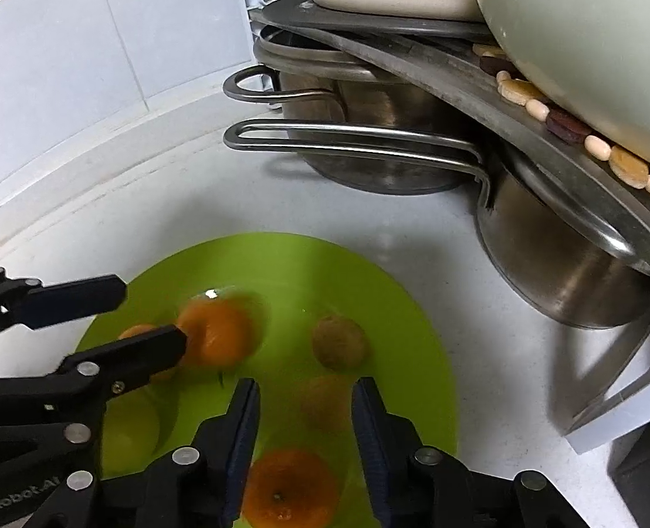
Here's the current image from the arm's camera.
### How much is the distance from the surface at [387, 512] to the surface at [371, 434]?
2.6 cm

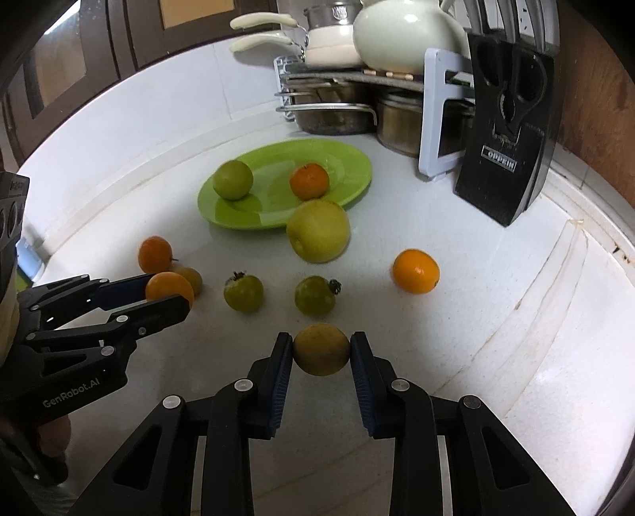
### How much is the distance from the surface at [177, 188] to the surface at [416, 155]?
39.5 cm

